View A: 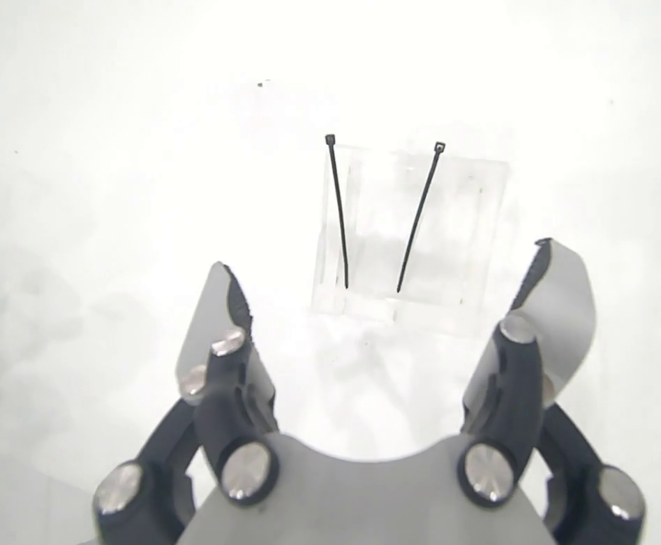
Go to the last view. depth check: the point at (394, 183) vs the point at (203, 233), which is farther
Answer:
The point at (203, 233)
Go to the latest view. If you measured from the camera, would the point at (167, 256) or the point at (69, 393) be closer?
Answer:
The point at (167, 256)
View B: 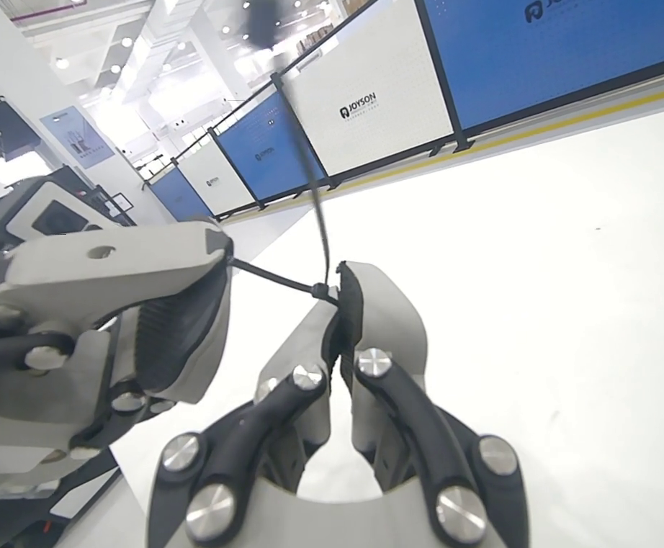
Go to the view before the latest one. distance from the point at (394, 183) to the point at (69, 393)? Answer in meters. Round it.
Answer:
0.32 m
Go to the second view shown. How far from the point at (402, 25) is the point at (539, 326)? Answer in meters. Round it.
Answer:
2.46 m
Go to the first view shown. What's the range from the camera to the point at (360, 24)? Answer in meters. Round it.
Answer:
0.17 m
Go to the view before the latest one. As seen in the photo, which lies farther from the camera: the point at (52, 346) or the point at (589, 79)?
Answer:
The point at (52, 346)
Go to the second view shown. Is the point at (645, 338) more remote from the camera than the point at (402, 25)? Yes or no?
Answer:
No
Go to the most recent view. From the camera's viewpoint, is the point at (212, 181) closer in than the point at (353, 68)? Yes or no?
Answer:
No
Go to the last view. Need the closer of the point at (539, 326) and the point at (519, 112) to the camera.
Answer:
The point at (539, 326)
